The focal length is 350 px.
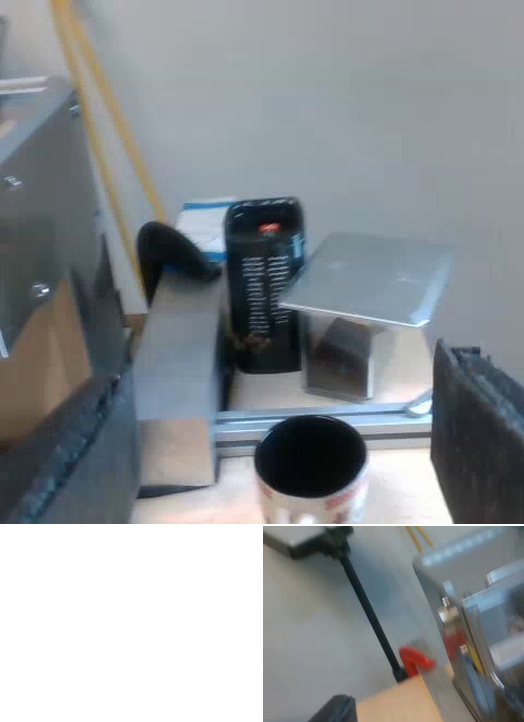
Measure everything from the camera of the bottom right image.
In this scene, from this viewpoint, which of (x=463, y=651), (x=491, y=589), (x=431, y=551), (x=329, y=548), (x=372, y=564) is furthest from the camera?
(x=372, y=564)

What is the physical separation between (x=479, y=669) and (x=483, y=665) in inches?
0.72

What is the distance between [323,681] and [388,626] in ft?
1.01

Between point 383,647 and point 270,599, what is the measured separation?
1.331 feet

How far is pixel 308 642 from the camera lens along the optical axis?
1207 millimetres

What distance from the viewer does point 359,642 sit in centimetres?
123.0

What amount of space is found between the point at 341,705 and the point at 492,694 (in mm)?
479

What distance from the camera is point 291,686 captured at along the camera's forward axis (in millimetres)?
1260

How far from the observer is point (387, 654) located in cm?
101.4

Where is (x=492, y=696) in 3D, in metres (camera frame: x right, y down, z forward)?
(0.157, 0.115, 0.543)

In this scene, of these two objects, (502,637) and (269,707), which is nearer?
(502,637)

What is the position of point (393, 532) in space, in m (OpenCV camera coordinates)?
(0.000, -0.294, 1.139)

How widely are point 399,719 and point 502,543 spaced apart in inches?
16.92

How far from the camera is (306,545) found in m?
0.83

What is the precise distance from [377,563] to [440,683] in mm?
581

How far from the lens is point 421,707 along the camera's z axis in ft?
2.43

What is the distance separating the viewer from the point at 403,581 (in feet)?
3.93

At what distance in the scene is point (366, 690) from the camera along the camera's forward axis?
4.280 ft

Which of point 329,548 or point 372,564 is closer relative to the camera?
point 329,548

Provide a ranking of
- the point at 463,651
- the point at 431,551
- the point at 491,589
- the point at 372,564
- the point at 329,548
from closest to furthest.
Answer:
the point at 491,589, the point at 463,651, the point at 431,551, the point at 329,548, the point at 372,564

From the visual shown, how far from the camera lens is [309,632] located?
1194 millimetres

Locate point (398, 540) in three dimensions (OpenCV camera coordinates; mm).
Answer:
(17, -273, 1149)
